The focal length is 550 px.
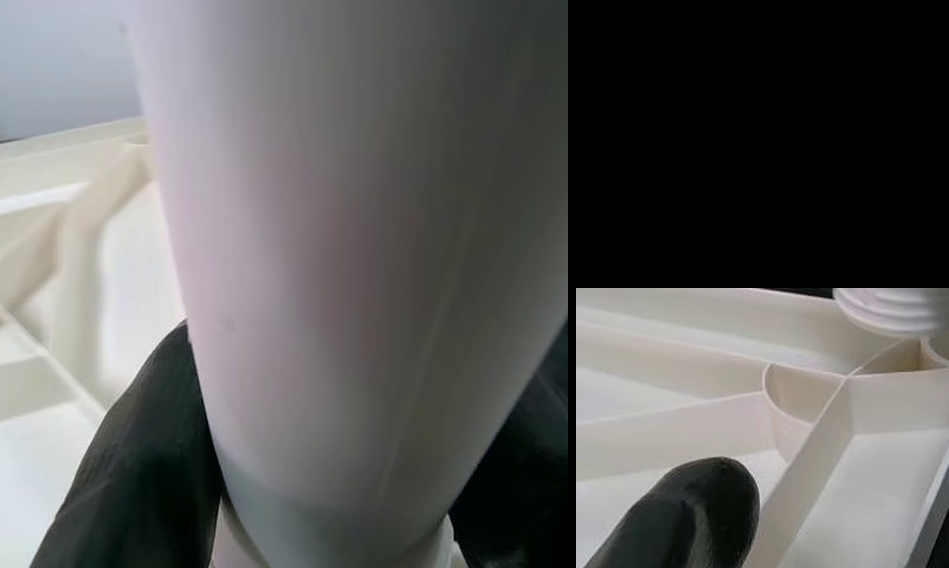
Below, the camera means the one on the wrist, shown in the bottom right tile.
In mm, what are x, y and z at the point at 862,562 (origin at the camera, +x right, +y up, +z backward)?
(29, -39, -152)

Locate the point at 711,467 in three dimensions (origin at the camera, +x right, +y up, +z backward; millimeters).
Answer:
(-8, -7, -93)

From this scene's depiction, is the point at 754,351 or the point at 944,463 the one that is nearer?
the point at 944,463

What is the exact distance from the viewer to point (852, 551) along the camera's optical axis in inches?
6.12

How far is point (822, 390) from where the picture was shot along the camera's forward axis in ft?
0.666

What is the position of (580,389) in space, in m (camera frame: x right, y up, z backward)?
(-0.086, 0.019, -0.269)

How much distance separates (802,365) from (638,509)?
0.166 metres

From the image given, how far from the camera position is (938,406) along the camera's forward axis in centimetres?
19.1

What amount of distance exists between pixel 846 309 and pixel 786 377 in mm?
43

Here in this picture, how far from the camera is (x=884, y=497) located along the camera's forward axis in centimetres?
17.3

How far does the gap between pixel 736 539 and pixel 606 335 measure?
19.3cm

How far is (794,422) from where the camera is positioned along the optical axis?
20.1 cm

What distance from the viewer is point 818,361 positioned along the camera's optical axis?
0.233 meters

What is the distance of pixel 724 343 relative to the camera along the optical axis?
265 millimetres

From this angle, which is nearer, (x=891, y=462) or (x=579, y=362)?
(x=891, y=462)

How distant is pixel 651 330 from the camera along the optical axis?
0.291 m

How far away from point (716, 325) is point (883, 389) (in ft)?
0.348

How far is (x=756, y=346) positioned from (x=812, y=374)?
0.185 ft

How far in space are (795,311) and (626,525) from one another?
174 millimetres

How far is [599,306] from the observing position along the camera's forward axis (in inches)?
12.38

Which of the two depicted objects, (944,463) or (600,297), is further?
(600,297)
